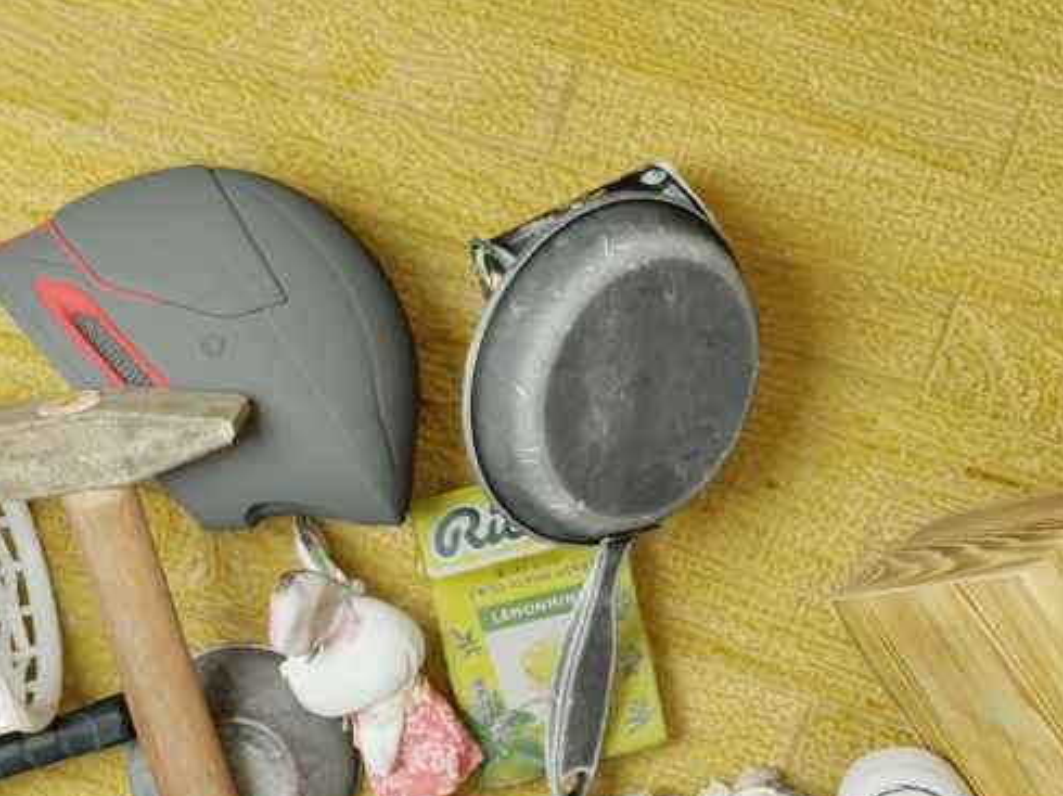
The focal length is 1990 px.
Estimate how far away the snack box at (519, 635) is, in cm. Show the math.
Endpoints: (465, 487), (538, 779)
Physical span: about 17.7 cm
Apparent span = sqrt((538 - 465)^2 + (779 - 487)^2) = 301 px
Depth = focal length * physical span / apparent span = 1990 * 17.7 / 301 = 117.0 cm
